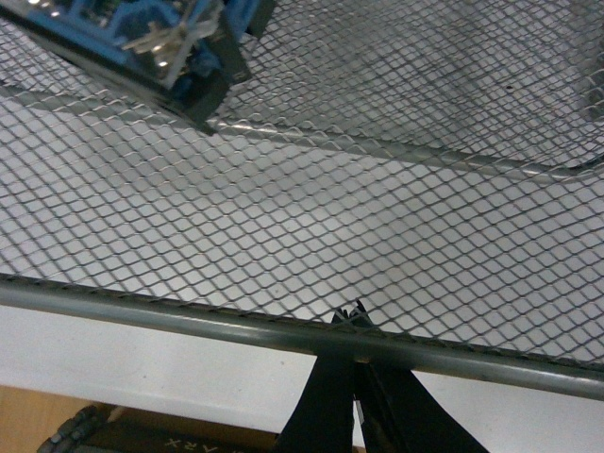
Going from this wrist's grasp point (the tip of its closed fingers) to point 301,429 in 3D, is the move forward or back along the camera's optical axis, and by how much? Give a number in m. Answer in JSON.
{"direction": "back", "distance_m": 0.038}

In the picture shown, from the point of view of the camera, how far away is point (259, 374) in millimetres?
174

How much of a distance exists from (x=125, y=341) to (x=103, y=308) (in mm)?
122

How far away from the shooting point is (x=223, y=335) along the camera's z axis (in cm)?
7.4

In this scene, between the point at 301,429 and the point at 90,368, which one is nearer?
the point at 301,429

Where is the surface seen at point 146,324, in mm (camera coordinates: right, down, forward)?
(-30, 18, 72)

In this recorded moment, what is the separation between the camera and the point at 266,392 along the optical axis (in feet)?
0.568

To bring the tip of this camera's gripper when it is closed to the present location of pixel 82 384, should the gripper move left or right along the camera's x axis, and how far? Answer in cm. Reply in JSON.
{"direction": "left", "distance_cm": 11.2}

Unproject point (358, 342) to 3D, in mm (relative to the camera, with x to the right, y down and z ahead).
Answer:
(12, 23, 78)

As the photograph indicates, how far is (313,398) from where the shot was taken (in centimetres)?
6.9

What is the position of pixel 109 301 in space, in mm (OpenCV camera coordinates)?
(-37, 14, 72)

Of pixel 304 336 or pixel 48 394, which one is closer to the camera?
pixel 304 336

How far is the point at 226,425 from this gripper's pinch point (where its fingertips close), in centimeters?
11.0

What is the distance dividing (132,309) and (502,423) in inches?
6.79

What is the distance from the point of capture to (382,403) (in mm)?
69

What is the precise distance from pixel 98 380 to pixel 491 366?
175 millimetres

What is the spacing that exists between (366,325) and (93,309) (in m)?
0.056

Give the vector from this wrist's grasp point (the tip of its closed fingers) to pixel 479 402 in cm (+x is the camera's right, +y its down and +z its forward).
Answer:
(7.3, 5.5, 6.9)

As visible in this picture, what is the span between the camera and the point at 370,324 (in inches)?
3.37

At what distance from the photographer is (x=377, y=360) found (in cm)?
7.6

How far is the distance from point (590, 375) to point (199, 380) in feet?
0.499

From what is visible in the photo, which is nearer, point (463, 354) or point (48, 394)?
point (463, 354)

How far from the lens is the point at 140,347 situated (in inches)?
6.99

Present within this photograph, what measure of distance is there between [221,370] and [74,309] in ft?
0.375

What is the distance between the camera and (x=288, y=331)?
7.7 centimetres
